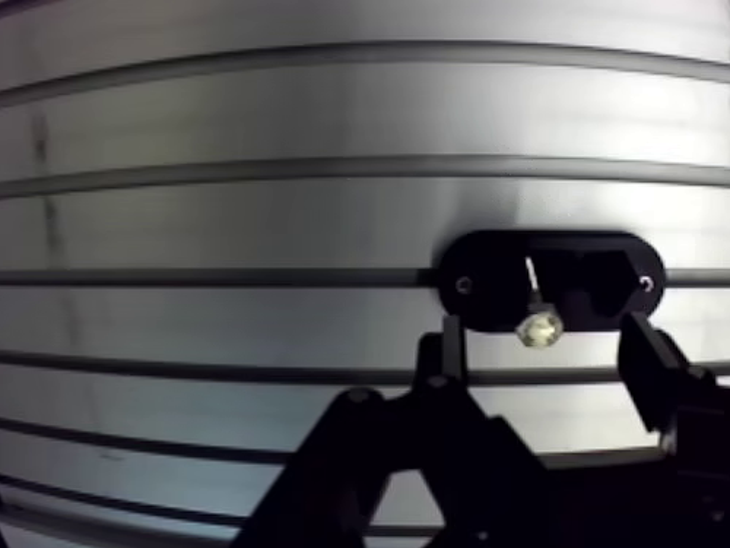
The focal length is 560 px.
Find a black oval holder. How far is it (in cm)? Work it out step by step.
Position in the image: (602, 275)
Endpoints: (435, 282), (666, 282)
Size in pixels = 666 - 435 = 231 px
Physical size: about 10.5 cm
Depth = focal length * physical size / size in pixels = 560 * 10.5 / 231 = 25.5 cm
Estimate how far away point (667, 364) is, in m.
0.141
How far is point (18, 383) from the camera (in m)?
0.266
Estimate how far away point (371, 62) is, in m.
0.225
